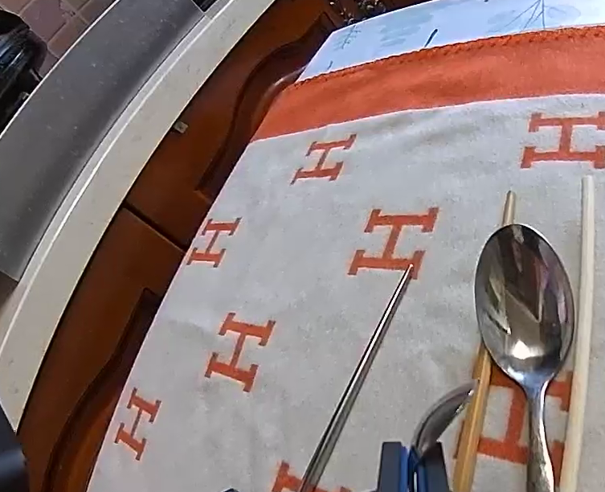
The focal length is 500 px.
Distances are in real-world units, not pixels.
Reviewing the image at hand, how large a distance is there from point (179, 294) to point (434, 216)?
0.699 feet

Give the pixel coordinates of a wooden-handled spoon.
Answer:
(439,418)

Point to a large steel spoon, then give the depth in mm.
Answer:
(523, 305), 172 mm

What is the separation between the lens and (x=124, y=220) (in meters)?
0.434

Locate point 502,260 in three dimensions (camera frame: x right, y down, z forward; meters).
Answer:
(0.079, 0.005, 0.183)

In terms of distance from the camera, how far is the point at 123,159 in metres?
0.411

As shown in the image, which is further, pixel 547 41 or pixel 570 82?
pixel 547 41

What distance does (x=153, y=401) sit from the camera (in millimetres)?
326

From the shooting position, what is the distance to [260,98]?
54.1 centimetres

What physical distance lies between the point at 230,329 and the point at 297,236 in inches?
2.85

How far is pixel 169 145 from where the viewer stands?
46.2 cm

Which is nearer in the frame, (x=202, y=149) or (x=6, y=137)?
(x=6, y=137)

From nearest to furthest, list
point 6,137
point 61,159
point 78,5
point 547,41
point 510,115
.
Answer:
point 510,115, point 547,41, point 6,137, point 61,159, point 78,5

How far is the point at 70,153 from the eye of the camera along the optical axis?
0.431 meters

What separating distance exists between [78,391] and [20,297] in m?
0.101

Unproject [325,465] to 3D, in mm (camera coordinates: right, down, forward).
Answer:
(8, 99, 208)

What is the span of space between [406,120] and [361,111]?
0.168 feet

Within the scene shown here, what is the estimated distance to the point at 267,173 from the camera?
15.58 inches

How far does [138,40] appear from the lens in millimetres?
472
